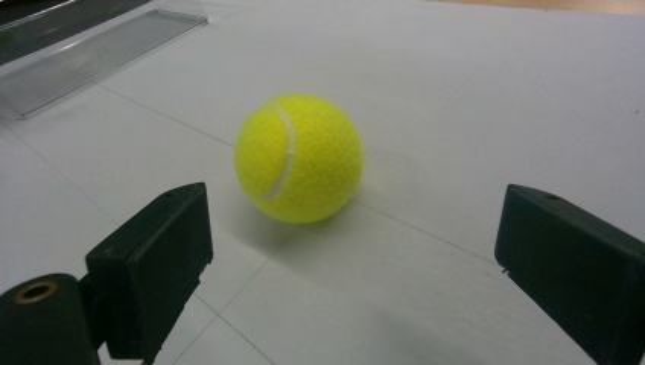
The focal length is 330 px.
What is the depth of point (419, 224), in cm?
17.7
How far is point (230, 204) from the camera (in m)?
0.21
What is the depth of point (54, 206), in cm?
23.5
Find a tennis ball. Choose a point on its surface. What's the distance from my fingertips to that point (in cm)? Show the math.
Where the fingertips would meet: at (348, 201), depth ≈ 11.2 cm
Tennis ball: at (298, 151), depth ≈ 14.5 cm
Ahead = object depth - fingertip depth = 14.5 - 11.2 = 3.3 cm
Right of the fingertips ≈ -1.9 cm
Down from the fingertips ≈ -2.0 cm
Total distance = sqrt(ahead^2 + right^2 + down^2) = sqrt(3.3^2 + (-1.9)^2 + (-2.0)^2) = 4.3 cm
